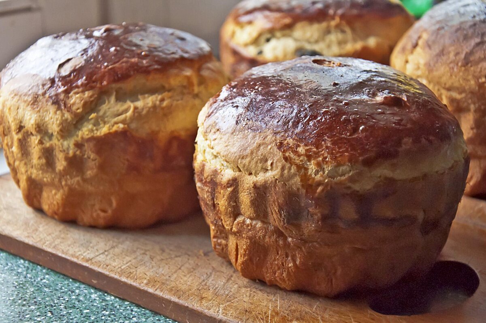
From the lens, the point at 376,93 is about 42.8 cm away.
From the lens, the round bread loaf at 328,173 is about 39.6 cm away.
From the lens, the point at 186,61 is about 50.1 cm away.
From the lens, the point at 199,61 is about 50.9 cm away.
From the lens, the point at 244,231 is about 43.7 cm away.
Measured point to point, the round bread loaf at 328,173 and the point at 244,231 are 6.3 cm apart.
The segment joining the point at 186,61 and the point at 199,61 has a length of 1.1 cm.
